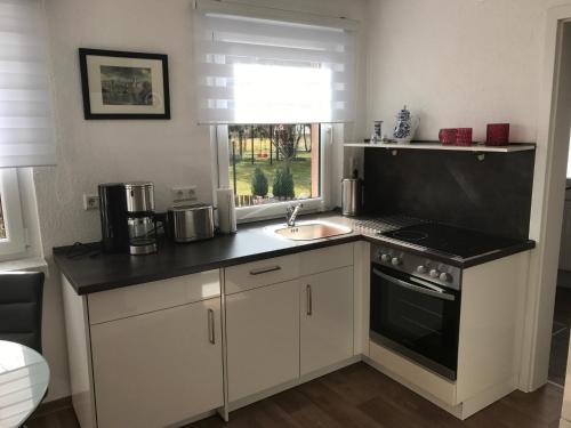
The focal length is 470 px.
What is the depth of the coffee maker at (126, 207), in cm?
229.7
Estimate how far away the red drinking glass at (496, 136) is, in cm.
242.6
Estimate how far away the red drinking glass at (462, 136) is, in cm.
256.2
